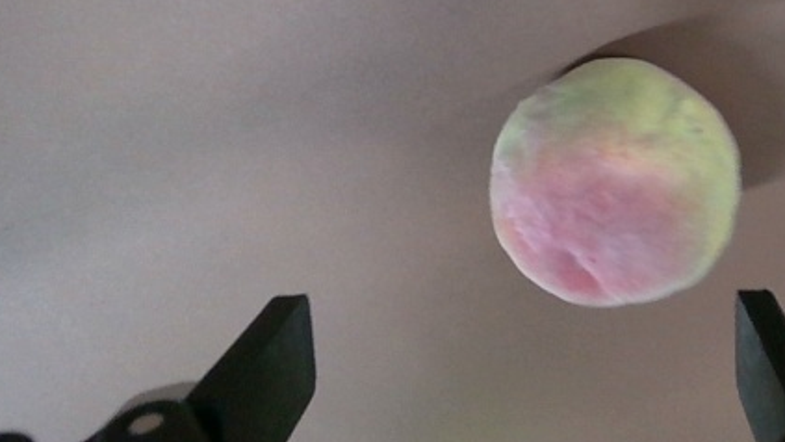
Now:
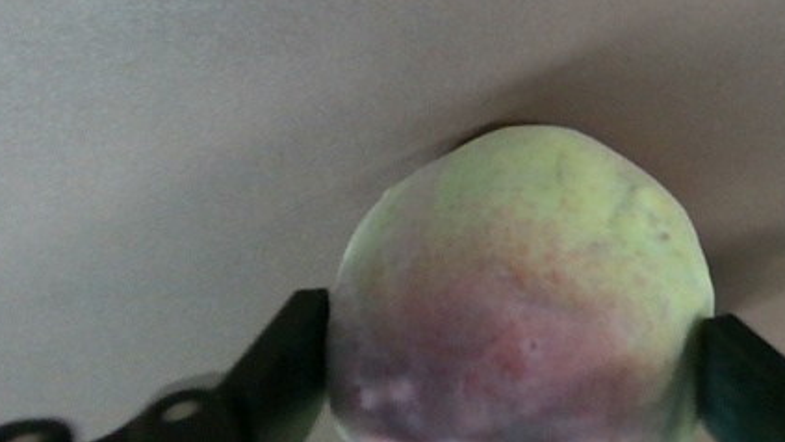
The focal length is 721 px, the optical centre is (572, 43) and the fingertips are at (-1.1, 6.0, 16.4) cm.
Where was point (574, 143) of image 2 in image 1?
[639, 71]
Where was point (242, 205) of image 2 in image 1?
[418, 109]
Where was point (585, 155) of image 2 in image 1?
[646, 79]
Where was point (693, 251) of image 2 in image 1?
[719, 138]
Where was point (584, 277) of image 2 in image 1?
[643, 155]
